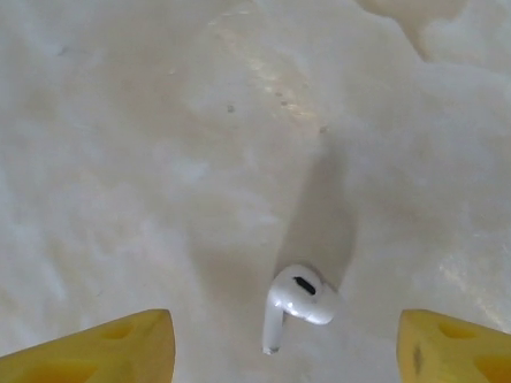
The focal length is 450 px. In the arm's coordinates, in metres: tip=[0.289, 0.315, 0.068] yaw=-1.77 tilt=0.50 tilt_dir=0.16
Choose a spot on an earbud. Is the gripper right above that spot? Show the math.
Earbud: pixel (299, 293)
Going straight down, the gripper lands at: (319, 266)
Offset right in the picture ≈ -0.006 m
Offset up in the picture ≈ -0.008 m
Picture right, in the arm's axes = (cos(yaw), sin(yaw)) = (cos(-1.77), sin(-1.77)) = (-0.198, -0.980)
Picture up, in the arm's axes = (-sin(yaw), cos(yaw)) = (0.980, -0.198)
Move = offset right × picture right + offset up × picture up = -0.006 × (-0.198, -0.980) + (-0.008) × (0.980, -0.198) = (-0.007, 0.007) m
Target = tip + move = (0.289, 0.315) + (-0.007, 0.007) = (0.282, 0.322) m
Length of the move = √((-0.007)² + 0.007²) = 0.010 m
Lined up (within 0.02 m)? 0.010 < 0.02, so yes
